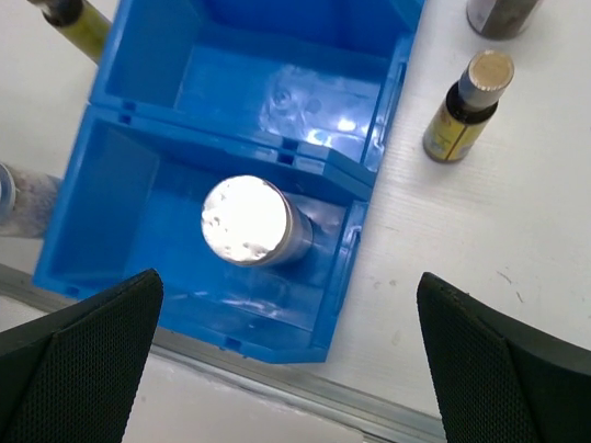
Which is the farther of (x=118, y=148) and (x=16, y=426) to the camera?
(x=118, y=148)

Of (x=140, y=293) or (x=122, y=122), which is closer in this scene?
(x=140, y=293)

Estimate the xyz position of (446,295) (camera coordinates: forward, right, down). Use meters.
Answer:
(0.118, 0.042, 0.021)

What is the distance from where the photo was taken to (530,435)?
73 mm

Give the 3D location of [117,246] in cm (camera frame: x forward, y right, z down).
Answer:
(42.2, -17.4, 2.4)

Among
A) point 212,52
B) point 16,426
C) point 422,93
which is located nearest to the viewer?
point 16,426

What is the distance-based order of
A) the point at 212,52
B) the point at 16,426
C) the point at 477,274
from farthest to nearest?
the point at 212,52 → the point at 477,274 → the point at 16,426

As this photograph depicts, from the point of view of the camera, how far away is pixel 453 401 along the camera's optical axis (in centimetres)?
11.1

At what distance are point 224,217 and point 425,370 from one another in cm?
24.7

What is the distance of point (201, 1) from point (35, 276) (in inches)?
11.61

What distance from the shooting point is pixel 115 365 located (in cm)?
11.4

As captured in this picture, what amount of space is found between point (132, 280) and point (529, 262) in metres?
0.370

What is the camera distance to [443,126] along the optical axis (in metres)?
0.339

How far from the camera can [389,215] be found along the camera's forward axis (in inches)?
16.31

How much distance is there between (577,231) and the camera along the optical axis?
1.262ft

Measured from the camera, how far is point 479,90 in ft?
0.876

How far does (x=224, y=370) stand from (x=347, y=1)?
0.352 meters

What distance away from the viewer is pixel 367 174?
1.164 feet

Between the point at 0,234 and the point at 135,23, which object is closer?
the point at 0,234

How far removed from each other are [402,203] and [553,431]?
356 millimetres

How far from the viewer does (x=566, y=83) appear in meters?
0.401

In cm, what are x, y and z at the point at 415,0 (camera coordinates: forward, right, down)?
(36.4, 10.1, -18.7)

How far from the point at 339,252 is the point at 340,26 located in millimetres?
208
